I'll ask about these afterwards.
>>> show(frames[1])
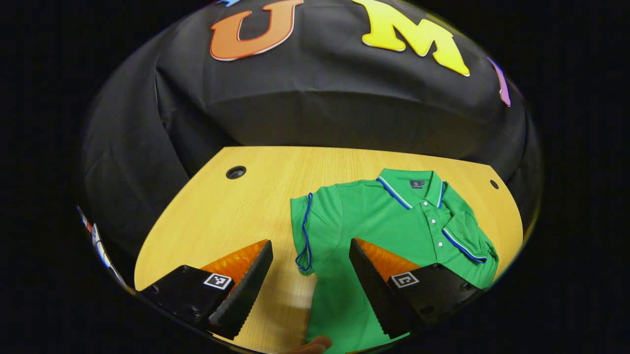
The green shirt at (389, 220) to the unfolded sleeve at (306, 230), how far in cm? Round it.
13

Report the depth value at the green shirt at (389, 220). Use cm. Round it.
23

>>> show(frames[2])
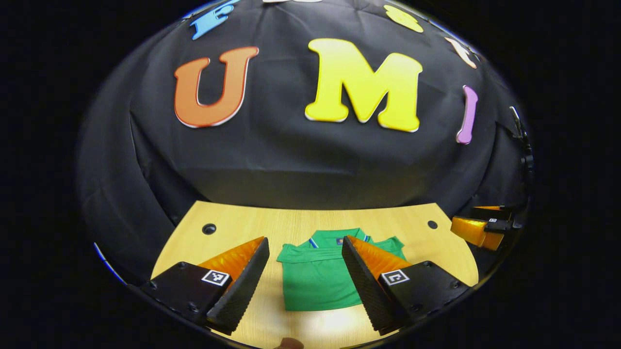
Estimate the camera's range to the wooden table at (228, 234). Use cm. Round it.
41

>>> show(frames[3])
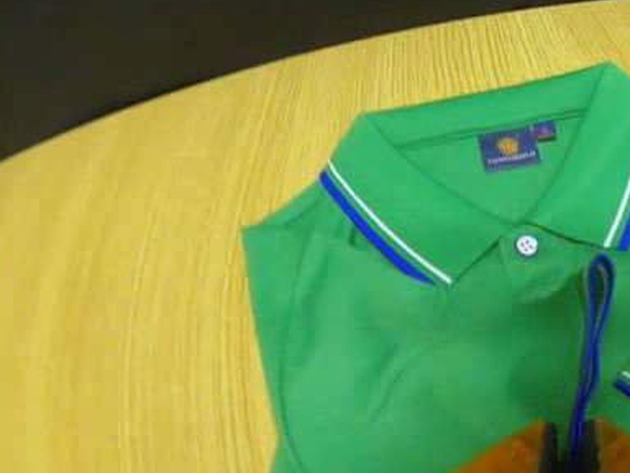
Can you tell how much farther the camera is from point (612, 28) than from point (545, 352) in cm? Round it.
9

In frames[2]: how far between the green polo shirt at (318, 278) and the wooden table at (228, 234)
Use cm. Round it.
31

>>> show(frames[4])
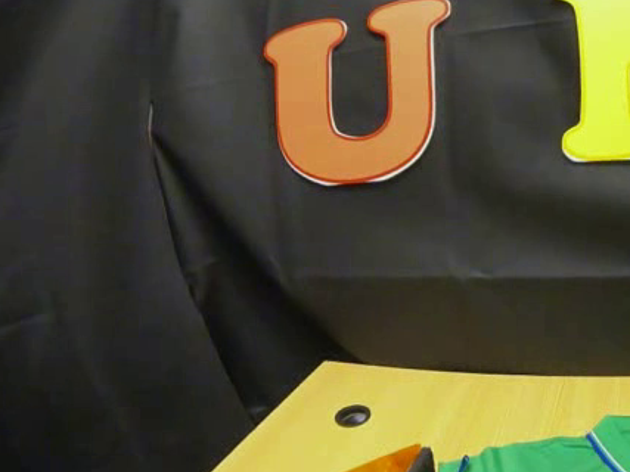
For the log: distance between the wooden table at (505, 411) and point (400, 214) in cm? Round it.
33

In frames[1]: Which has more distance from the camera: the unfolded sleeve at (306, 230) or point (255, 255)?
unfolded sleeve at (306, 230)

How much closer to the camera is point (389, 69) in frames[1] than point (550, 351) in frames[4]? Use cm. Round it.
32

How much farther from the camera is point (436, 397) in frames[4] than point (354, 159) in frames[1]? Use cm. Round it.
23

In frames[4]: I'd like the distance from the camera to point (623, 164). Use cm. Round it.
44

